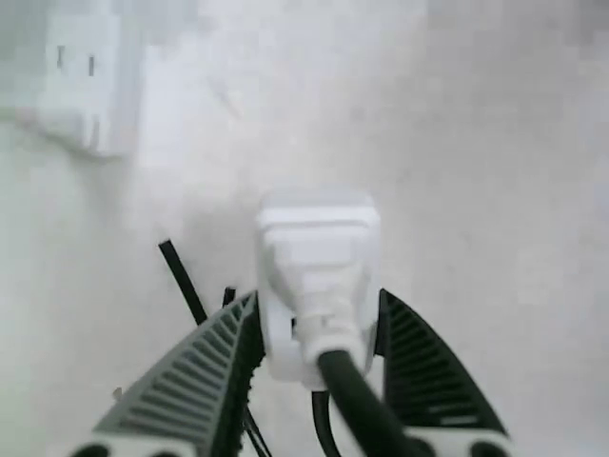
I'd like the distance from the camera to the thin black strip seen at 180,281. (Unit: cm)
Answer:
19.7 cm.
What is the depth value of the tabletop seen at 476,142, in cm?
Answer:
17.2 cm.
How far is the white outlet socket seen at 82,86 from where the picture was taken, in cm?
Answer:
18.8 cm.
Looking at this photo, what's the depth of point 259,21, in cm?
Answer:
17.3 cm.
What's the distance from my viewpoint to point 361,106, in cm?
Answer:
17.4 cm.
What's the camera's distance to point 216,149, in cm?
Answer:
18.5 cm.
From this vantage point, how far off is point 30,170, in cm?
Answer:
20.0 cm.
